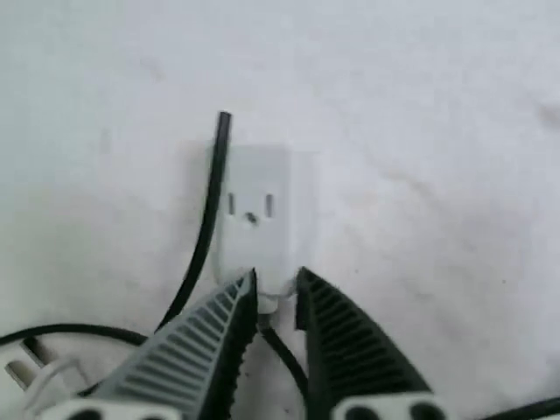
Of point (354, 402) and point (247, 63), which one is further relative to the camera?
point (247, 63)

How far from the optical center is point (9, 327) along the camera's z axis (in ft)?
0.498

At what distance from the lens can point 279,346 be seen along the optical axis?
5.46 inches

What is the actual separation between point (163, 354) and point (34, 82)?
0.111 metres

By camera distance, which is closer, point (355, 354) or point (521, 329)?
point (355, 354)

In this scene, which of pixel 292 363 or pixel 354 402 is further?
pixel 292 363

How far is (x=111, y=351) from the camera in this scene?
148mm

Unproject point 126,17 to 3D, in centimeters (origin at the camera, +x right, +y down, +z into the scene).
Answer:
(-5.2, -6.5, 13.4)

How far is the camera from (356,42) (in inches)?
5.00

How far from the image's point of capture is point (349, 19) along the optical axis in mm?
126

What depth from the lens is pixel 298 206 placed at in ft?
0.442

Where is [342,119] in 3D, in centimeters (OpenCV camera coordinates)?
(2.0, -3.0, 13.0)

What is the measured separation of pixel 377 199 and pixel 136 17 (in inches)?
3.99

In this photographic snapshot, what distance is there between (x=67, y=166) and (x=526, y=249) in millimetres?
159

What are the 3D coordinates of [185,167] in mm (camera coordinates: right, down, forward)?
(-33, -15, 137)

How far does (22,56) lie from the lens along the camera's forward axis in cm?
13.9

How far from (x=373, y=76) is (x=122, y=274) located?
0.111m

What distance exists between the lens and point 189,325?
95 mm

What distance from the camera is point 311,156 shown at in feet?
0.434

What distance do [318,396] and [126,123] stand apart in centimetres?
10.7

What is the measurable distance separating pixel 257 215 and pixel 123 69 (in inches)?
2.69
